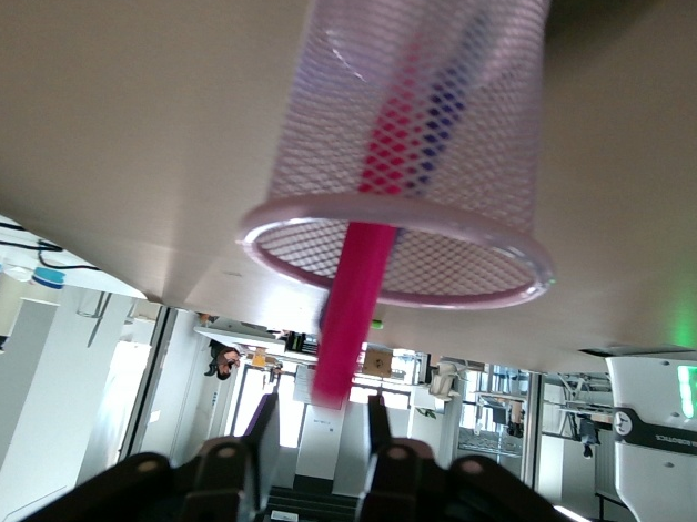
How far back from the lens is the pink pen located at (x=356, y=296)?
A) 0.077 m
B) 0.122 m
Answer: B) 0.122 m
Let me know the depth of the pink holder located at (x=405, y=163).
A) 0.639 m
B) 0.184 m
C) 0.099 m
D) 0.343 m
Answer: C) 0.099 m
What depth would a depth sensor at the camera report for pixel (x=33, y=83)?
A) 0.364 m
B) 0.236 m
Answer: B) 0.236 m
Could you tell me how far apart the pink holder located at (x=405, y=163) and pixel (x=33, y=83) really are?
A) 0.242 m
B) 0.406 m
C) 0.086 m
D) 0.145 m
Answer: A) 0.242 m
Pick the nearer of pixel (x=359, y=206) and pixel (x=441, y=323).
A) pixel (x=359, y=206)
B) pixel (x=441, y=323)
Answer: A) pixel (x=359, y=206)
